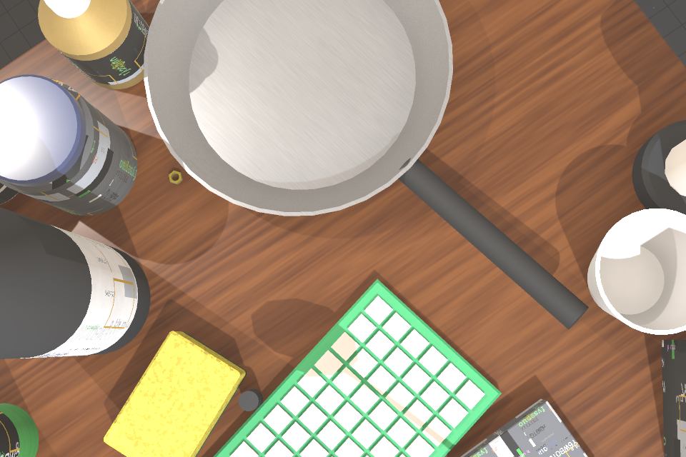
Question: Compute the depth of the cup at (643, 271) in camera coordinates. Report lengths in cm. Just the number.
Answer: 73.5

Question: What is the distance between the camera and the point at (652, 327), in cm? Just the number.
Answer: 66.2

Question: How far is the jar at (62, 147) located from the sponge at (176, 400), in cm? Just the number.
Answer: 20.9

Question: What's the camera depth reading for the cap at (250, 400), in cm? Just the number.
Answer: 71.1

Question: How far is the jar at (62, 147) from me, looking through this camera, in cm? Just the number.
Answer: 62.2

Question: The point at (358, 418) is how far from the camera, in cm? Just the number.
Answer: 71.7

